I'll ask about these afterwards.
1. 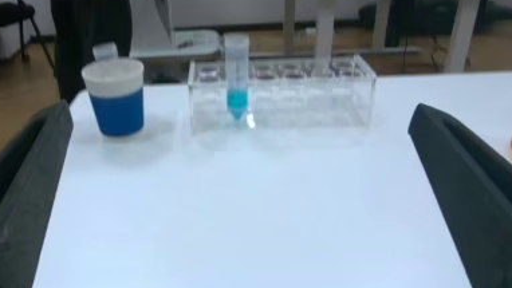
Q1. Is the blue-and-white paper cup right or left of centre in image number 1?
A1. left

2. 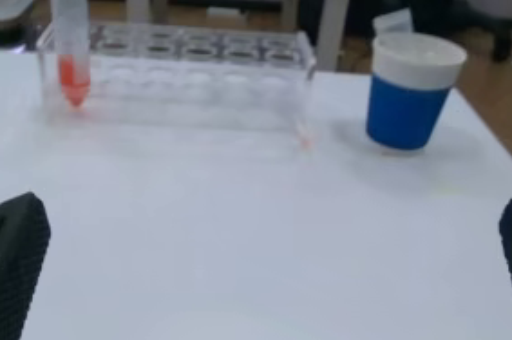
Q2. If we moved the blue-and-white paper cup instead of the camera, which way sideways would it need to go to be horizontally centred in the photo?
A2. left

